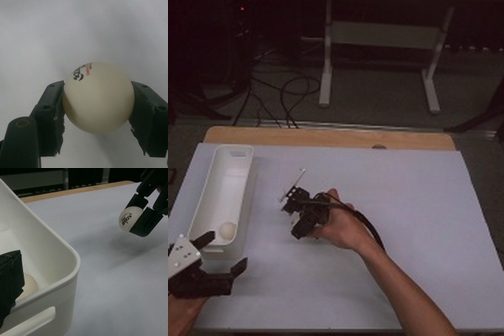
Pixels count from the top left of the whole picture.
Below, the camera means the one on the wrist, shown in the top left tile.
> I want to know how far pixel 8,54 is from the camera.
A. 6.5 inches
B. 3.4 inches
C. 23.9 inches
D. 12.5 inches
A.
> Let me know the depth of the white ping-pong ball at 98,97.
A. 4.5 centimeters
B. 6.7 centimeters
B.
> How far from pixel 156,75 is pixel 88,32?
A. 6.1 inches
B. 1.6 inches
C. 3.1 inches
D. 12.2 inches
C.
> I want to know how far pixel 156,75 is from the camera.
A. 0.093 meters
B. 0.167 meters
B.
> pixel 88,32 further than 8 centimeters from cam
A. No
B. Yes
B.
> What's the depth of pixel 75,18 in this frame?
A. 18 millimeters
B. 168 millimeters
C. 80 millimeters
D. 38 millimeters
B.
